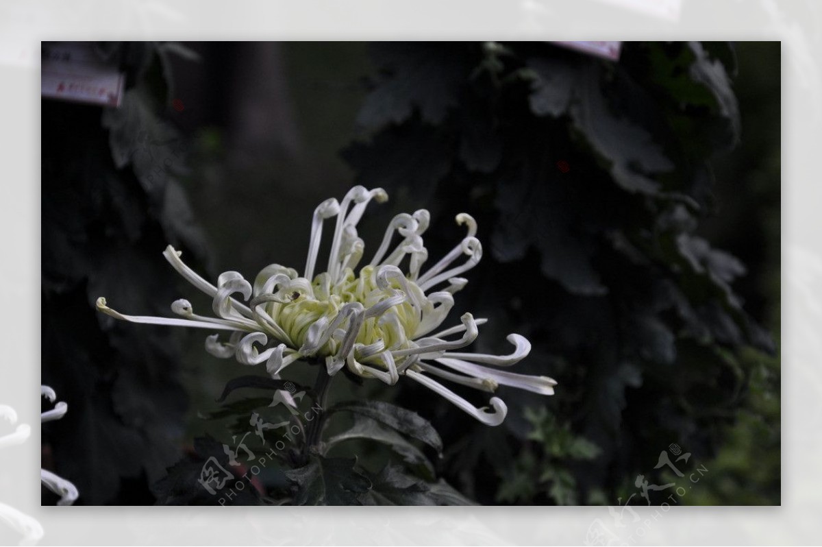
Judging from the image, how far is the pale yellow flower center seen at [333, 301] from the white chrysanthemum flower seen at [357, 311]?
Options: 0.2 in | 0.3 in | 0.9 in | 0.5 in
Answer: 0.9 in
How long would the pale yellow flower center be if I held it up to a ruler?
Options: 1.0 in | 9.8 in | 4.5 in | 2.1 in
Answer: 2.1 in
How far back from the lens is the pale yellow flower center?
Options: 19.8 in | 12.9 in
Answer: 19.8 in
